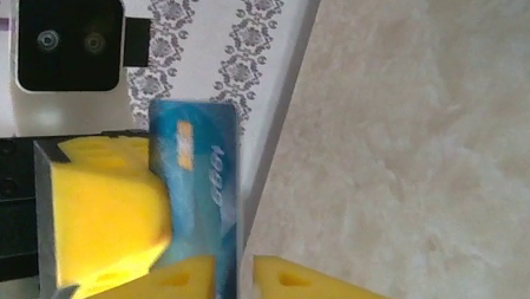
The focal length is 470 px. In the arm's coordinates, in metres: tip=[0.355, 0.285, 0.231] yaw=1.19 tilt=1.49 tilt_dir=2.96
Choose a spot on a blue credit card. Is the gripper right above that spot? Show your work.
Blue credit card: pixel (191, 134)
Spot straight below the gripper: (236, 278)
Error right in the image ~ 0.010 m, after correcting for the viewing angle (in raw pixels, the point is left of the landing spot)
Error up in the image ~ 0.027 m
Image right, in the arm's axes = (cos(yaw), sin(yaw)) = (cos(1.19), sin(1.19)) = (0.372, 0.928)
Image up, in the arm's axes = (-sin(yaw), cos(yaw)) = (-0.928, 0.372)
Move = error right * image right + error up * image up = 0.010 * (0.372, 0.928) + 0.027 * (-0.928, 0.372) = (-0.021, 0.019) m
New position = tip + move = (0.355, 0.285) + (-0.021, 0.019) = (0.334, 0.304) m
Length of the move = sqrt((-0.021)**2 + 0.019**2) = 0.028 m
Lined up (within 0.02 m)? 0.028 >= 0.02, so no
